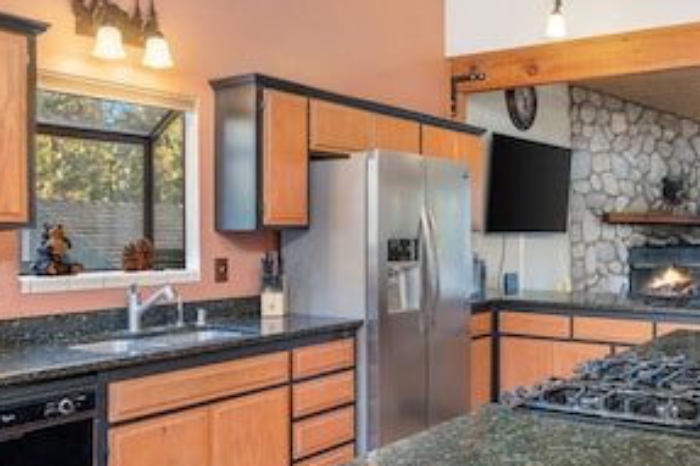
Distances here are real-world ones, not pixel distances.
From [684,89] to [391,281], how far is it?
12.1ft

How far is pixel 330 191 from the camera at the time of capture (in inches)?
154

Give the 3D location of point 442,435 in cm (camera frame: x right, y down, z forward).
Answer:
(21, 45, 164)

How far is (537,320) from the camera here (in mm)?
4616

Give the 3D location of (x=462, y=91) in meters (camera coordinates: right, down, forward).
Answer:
(0.83, -1.03, 5.37)

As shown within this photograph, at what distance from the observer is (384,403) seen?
12.4 ft

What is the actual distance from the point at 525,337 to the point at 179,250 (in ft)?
7.22

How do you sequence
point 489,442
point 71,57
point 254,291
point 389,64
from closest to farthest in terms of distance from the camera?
point 489,442 < point 71,57 < point 254,291 < point 389,64

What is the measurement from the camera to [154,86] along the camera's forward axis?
12.0ft

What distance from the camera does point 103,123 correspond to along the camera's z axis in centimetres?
358

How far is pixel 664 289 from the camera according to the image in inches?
261

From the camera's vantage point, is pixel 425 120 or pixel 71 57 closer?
pixel 71 57

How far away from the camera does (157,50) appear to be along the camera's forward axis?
3.52 m

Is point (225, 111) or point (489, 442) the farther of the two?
point (225, 111)

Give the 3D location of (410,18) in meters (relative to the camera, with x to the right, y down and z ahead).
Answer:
(0.44, -1.45, 5.07)

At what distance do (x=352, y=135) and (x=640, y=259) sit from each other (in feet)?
12.1

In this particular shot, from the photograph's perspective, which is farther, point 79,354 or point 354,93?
point 354,93

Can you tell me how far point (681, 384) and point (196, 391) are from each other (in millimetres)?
1862

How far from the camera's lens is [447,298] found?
13.7 ft

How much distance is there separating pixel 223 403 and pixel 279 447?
39 cm

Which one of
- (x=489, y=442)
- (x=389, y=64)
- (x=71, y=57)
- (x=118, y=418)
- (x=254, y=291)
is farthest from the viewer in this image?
(x=389, y=64)

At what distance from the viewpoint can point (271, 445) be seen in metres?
3.31

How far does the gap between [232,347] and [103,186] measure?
1.03m
